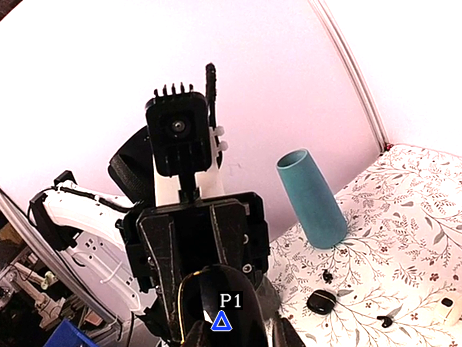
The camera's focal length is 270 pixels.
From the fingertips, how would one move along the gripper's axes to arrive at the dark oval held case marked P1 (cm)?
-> Left by 0.7 cm, up by 1.1 cm and back by 0.4 cm
